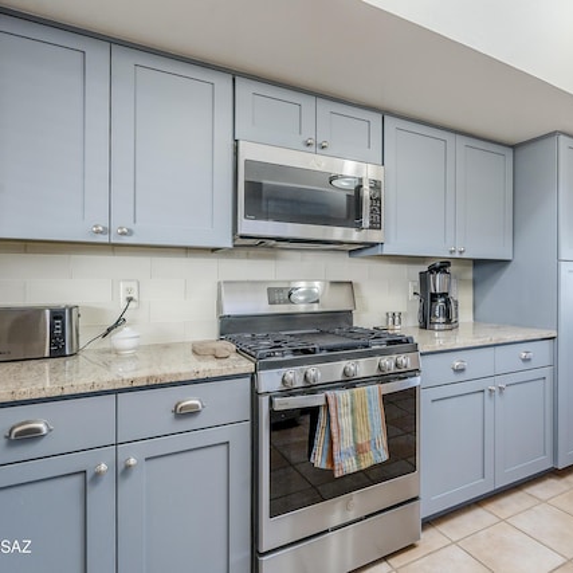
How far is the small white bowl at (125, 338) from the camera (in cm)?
169.7
